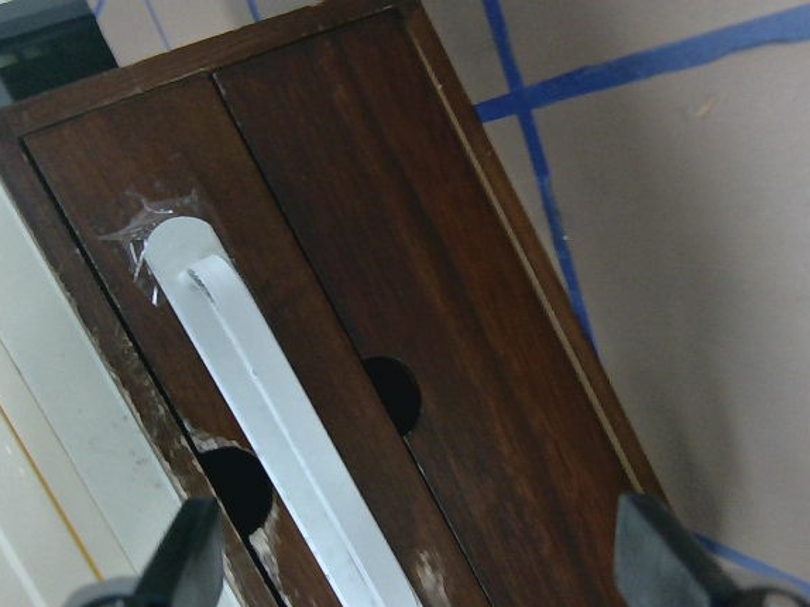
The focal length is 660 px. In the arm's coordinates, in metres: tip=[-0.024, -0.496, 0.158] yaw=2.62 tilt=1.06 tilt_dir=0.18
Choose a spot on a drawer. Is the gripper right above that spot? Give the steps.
Drawer: pixel (472, 270)
Where the gripper would land: (801, 234)
Gap right in the picture ~ -0.106 m
Gap up in the picture ~ -0.064 m
Picture right, in the arm's axes = (cos(yaw), sin(yaw)) = (cos(2.62), sin(2.62)) = (-0.867, 0.498)
Picture up, in the arm's axes = (-sin(yaw), cos(yaw)) = (-0.498, -0.867)
Move = gap right * picture right + gap up * picture up = -0.106 * (-0.867, 0.498) + (-0.064) * (-0.498, -0.867) = (0.124, 0.003) m
Goal = tip + move = (-0.024, -0.496) + (0.124, 0.003) = (0.100, -0.493) m
Length of the move = sqrt(0.124**2 + 0.003**2) = 0.124 m
Lined up (within 0.02 m)? 0.124 >= 0.02, so no
